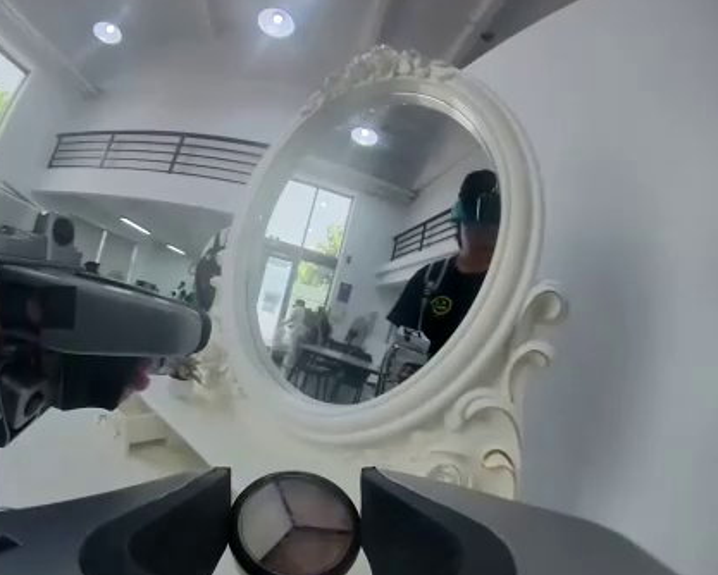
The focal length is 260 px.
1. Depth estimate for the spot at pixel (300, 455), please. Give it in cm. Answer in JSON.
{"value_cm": 33.3}
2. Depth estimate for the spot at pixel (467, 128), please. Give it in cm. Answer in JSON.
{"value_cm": 40.1}
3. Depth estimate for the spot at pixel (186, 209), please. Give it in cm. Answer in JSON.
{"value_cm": 363.7}
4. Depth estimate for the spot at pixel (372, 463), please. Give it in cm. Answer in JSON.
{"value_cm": 28.9}
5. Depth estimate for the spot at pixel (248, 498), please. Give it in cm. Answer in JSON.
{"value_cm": 6.8}
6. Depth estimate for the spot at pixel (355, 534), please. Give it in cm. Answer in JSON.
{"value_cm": 6.7}
